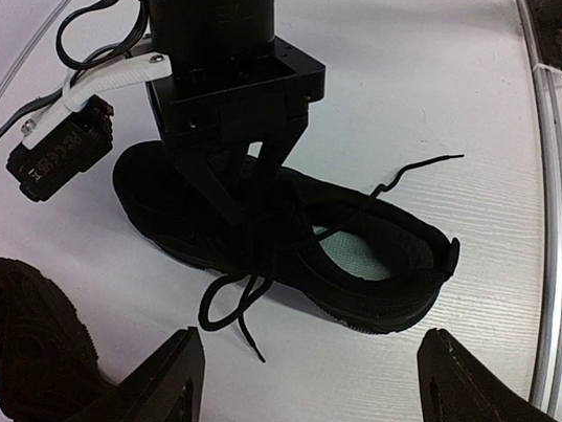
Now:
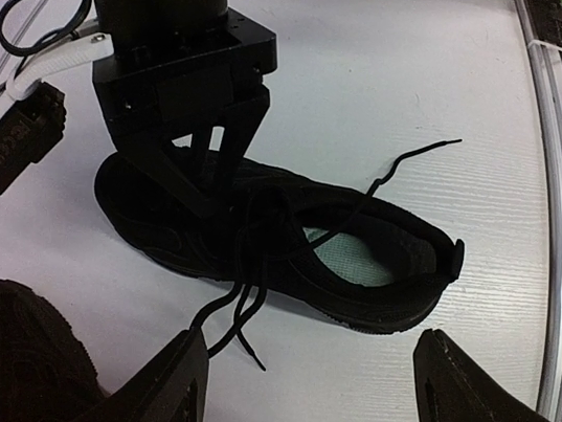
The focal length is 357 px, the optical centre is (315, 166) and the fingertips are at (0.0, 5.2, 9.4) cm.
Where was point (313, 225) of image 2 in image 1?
[319, 221]
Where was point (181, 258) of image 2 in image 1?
[192, 246]
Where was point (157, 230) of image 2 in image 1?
[171, 219]
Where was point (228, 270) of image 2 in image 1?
[237, 260]
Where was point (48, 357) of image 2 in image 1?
[53, 335]
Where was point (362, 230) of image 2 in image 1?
[365, 230]
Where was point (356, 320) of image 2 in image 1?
[354, 316]
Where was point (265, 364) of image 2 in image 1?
[264, 356]
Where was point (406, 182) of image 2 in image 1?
[409, 192]
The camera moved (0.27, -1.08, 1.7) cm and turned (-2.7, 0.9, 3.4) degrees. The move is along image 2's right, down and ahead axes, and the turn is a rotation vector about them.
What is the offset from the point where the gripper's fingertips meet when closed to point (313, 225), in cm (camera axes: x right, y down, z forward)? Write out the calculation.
Match in image 1: (319, 221)
Lens distortion: small
Corrected for the turn = (319, 221) rotated by (2.7, -0.9, -3.4) degrees = (316, 204)
Parallax in y = 204 - 225 = -21 px
Pixels from centre = 204 - 166 = 38 px
Depth = (focal length × move down - pixels from centre × move ahead) / parallax = (357 × (-1.08) - 38 × 1.7) / (-21) = (-385.56 - 64.6) / (-21) = -450.16 / (-21) = 21.4 cm
Right of the camera = (x - centre x) × depth / focal length = (313 - 315) × 21.4 / 357 = -0.1 cm
Down from the camera = (y - centre y) × depth / focal length = (225 - 166) × 21.4 / 357 = 3.5 cm
Offset = (right, down, depth) - fingertips = (-0.1, 3.5, 21.4) - (0.0, 5.2, 9.4) = (-0.1, -1.7, 12.0) cm
Between the fingers? no
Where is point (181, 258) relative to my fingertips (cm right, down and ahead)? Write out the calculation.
Match in image 1: (192, 246)
Lens distortion: large, but it has little effect on this depth
Corrected for the turn = (192, 246) rotated by (2.7, -0.9, -3.4) degrees = (191, 236)
Parallax in y = 236 - 258 = -22 px
Pixels from centre = 236 - 166 = 70 px
Depth = (focal length × move down - pixels from centre × move ahead) / parallax = (357 × (-1.08) - 70 × 1.7) / (-22) = (-385.56 - 119) / (-22) = -504.56 / (-22) = 22.9 cm
Right of the camera ≈ -9.3 cm
Down from the camera ≈ 6.3 cm
Offset = (right, down, depth) - fingertips = (-9.3, 6.3, 22.9) - (0.0, 5.2, 9.4) = (-9.3, 1.1, 13.5) cm
Between the fingers? no
